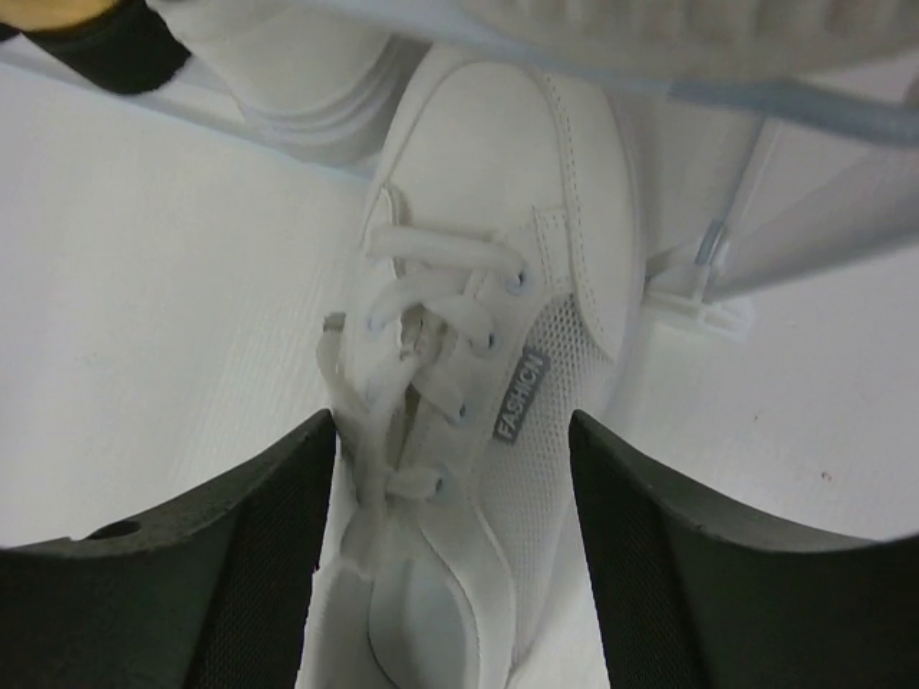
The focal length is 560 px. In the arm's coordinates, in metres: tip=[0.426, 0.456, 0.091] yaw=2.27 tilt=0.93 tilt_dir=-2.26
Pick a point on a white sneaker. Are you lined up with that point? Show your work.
White sneaker: pixel (496, 294)
Where the gripper would land if lowered vertically: (449, 424)
Error right in the image: about 0.013 m
Error up in the image: about 0.034 m
Image right, in the arm's axes = (cos(yaw), sin(yaw)) = (cos(2.27), sin(2.27)) = (-0.644, 0.765)
Image up, in the arm's axes = (-sin(yaw), cos(yaw)) = (-0.765, -0.644)
Move = error right * image right + error up * image up = 0.013 * (-0.644, 0.765) + 0.034 * (-0.765, -0.644) = (-0.034, -0.012) m
New position = tip + move = (0.426, 0.456) + (-0.034, -0.012) = (0.392, 0.444) m
Distance to move = sqrt((-0.034)^2 + (-0.012)^2) = 0.036 m
Lined up (within 0.02 m)? 0.036 >= 0.02, so no
